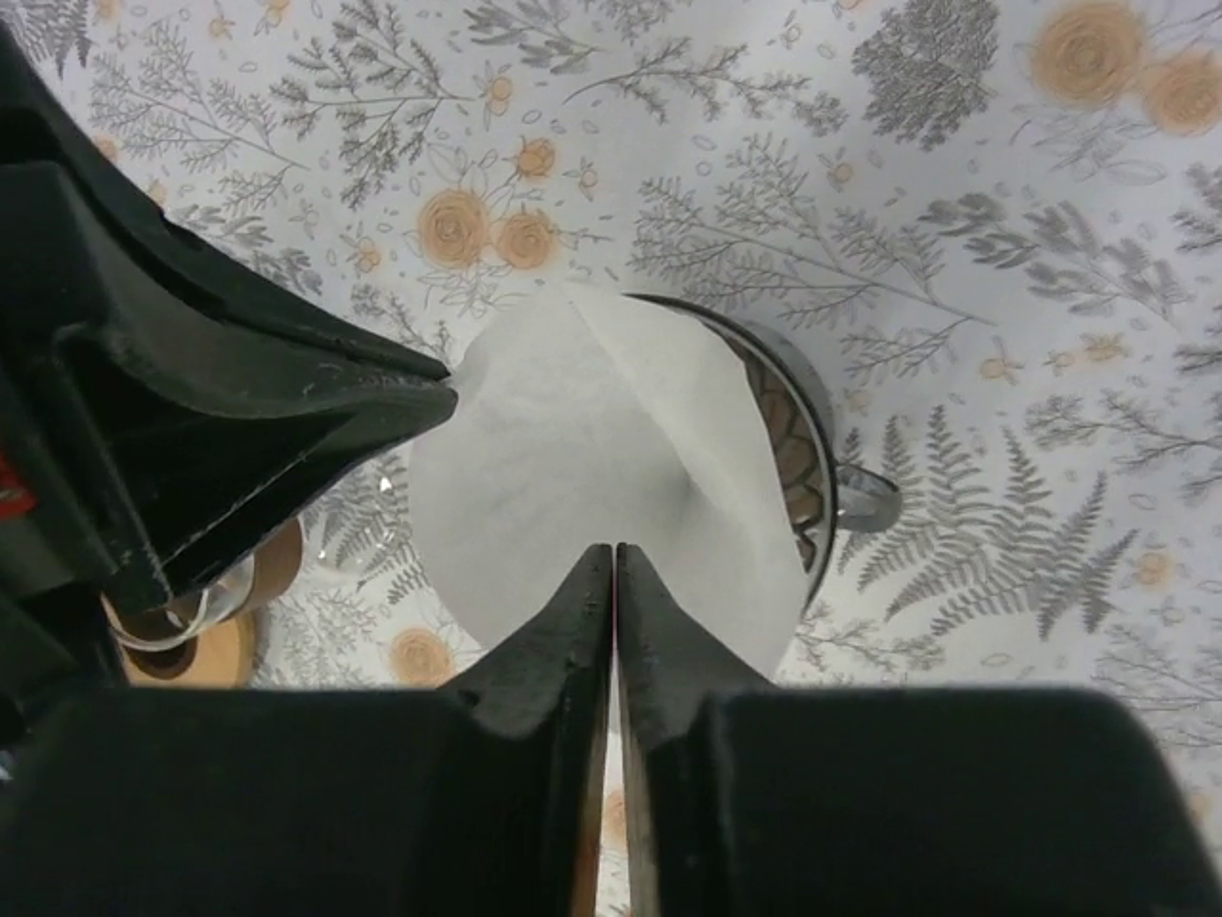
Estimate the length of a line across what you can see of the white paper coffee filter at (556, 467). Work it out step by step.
Actual size ≈ 9.8 cm
Edge pixels: (412, 454), (779, 489)
Size in pixels = √((779 - 412)² + (489 - 454)²) = 369 px
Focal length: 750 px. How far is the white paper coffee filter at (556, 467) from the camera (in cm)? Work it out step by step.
Depth = focal length × actual size / size in pixels = 750 × 9.8 / 369 = 19.9 cm
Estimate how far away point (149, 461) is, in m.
0.13
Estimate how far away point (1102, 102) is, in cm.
29.7
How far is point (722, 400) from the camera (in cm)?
17.7
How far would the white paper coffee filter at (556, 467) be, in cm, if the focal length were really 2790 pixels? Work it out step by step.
Depth = focal length × actual size / size in pixels = 2790 × 9.8 / 369 = 74.1 cm
